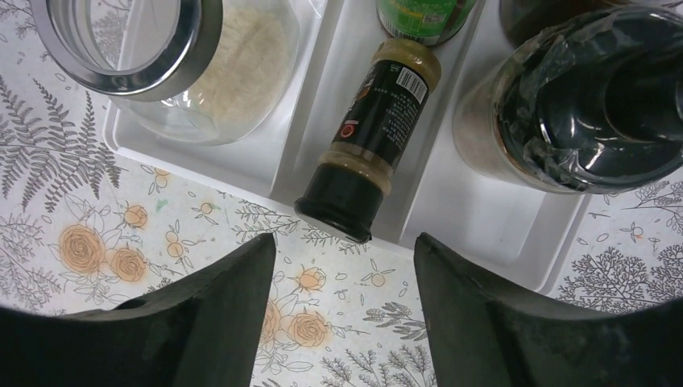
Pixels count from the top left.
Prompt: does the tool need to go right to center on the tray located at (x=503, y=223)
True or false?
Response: true

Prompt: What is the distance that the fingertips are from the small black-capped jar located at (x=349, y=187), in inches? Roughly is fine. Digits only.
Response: 1

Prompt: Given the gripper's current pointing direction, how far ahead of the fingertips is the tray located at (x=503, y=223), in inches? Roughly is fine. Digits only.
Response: 2

